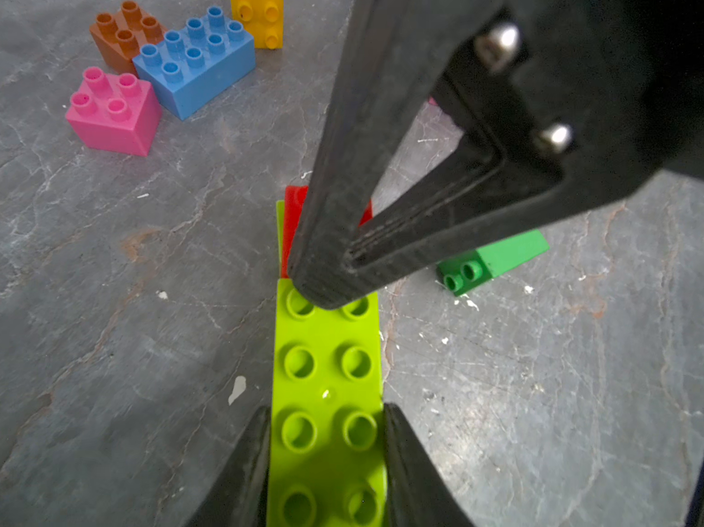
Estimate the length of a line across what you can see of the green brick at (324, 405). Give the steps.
True size ≈ 3.1 cm
Endpoints: (271, 403), (382, 408)
Apparent size = √((382 - 271)² + (408 - 403)²) = 111 px
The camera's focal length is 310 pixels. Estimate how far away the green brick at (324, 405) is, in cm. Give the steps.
Depth = focal length · true size / apparent size = 310 · 3.1 / 111 = 8.7 cm
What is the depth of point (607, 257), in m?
0.195
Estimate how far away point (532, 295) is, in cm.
17.6
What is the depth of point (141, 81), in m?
0.162
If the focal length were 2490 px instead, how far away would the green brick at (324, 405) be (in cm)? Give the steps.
Depth = focal length · true size / apparent size = 2490 · 3.1 / 111 = 69.5 cm
